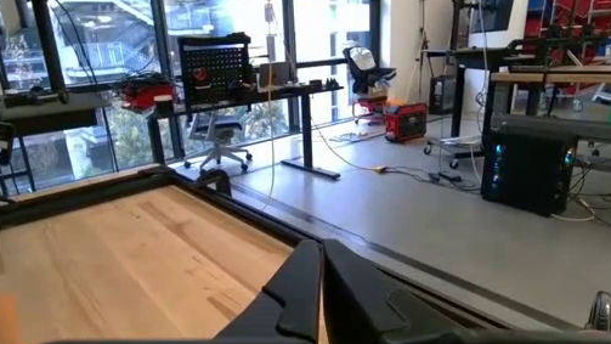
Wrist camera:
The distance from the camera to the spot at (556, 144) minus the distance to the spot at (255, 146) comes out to -1.64 metres.
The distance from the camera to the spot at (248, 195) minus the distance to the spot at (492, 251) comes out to 0.98 metres.
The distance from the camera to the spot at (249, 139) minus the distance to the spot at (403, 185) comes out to 0.90 metres.
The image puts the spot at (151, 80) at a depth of 2.58 metres.
